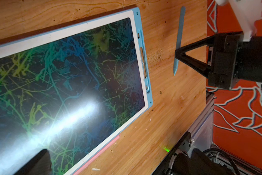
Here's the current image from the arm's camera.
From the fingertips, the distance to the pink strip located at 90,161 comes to 16.6 centimetres.
